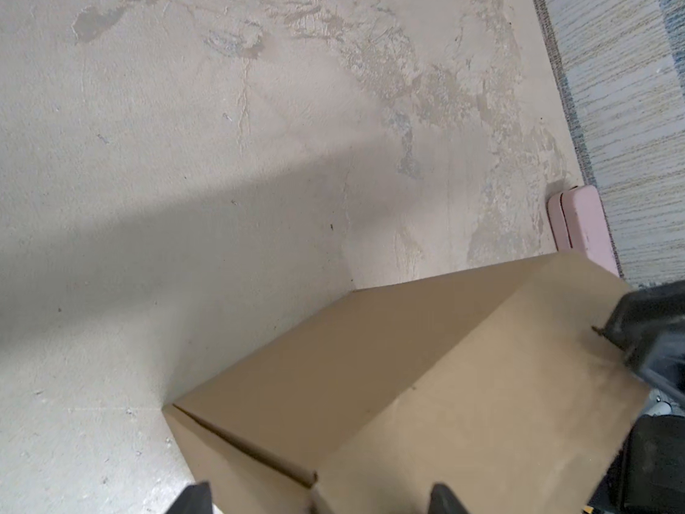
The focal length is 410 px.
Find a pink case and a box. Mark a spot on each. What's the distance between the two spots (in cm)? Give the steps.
Pink case: pixel (578, 227), depth ≈ 44.9 cm
Box: pixel (457, 379), depth ≈ 12.4 cm
Offset in the image plane ≈ 25.8 cm
Depth offset = 44.9 - 12.4 = 32.5 cm
Distance = √(offset in the image plane² + depth offset²) = √(25.8² + 32.5²) = 41.5 cm
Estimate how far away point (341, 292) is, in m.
0.298
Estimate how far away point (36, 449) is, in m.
0.192
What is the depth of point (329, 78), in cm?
31.8
